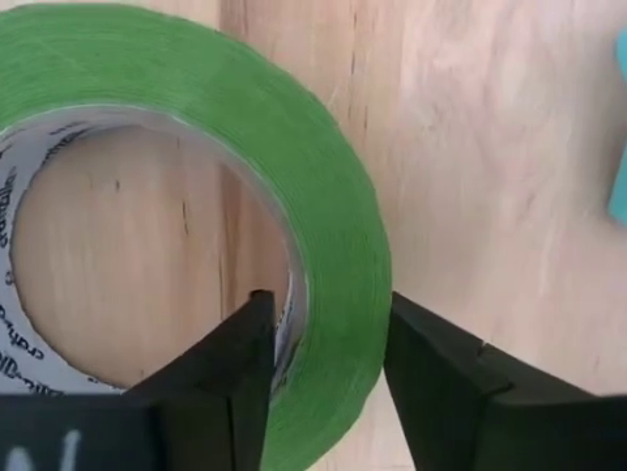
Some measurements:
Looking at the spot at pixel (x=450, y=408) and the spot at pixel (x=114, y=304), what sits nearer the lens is the spot at pixel (x=450, y=408).
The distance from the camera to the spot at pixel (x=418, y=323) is 0.084 m.
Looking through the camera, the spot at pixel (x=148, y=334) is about 0.116 m away.
